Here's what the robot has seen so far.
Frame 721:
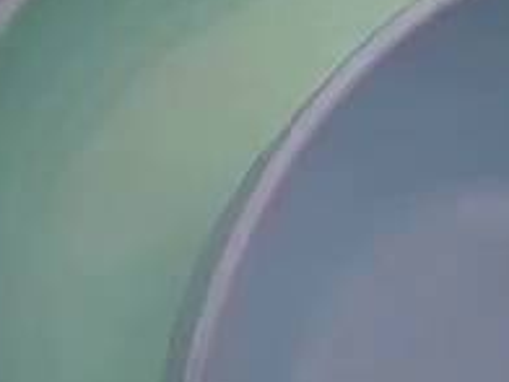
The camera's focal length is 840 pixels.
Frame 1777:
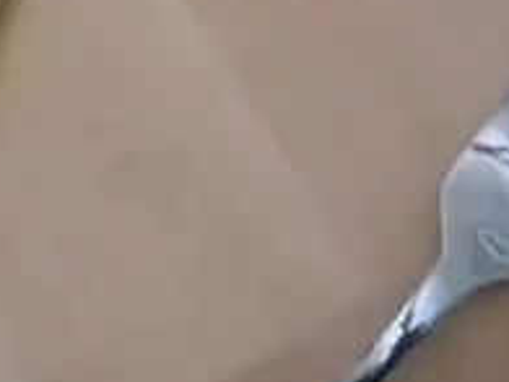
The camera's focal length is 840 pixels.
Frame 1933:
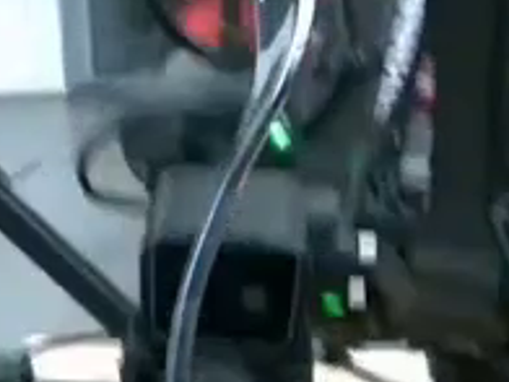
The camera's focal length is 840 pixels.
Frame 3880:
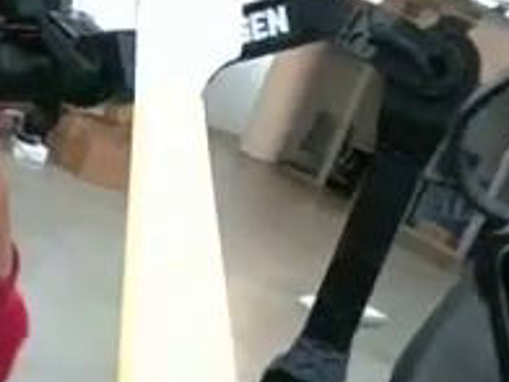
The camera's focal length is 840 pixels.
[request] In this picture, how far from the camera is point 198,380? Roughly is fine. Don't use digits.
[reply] Ten centimetres.
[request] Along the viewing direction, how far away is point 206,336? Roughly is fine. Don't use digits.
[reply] Eleven centimetres.
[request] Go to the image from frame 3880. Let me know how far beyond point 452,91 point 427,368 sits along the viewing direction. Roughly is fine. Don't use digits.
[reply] One hundred fifty centimetres.
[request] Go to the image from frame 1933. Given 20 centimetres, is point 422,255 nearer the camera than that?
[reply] Nope.
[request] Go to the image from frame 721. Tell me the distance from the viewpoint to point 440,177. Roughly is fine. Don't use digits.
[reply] Fifteen centimetres.
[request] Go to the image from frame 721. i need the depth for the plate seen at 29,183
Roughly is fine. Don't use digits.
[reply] Eighteen centimetres.
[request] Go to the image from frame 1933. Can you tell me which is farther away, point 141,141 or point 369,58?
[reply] Point 369,58.
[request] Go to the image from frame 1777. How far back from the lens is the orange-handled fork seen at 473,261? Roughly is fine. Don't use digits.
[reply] Fourteen centimetres.
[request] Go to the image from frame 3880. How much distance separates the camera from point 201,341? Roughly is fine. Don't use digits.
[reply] Eleven centimetres.
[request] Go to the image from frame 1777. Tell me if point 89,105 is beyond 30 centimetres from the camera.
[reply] Nope.
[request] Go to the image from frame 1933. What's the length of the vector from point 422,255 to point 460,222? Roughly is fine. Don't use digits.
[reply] Three centimetres.
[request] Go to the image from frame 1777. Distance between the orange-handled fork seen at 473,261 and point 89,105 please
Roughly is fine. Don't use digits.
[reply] Eight centimetres.
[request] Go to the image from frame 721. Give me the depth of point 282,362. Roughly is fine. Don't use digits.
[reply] Fourteen centimetres.
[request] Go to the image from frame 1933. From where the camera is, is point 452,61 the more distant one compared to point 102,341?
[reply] Nope.
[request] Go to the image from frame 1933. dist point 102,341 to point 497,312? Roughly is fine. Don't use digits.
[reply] Thirty-six centimetres.
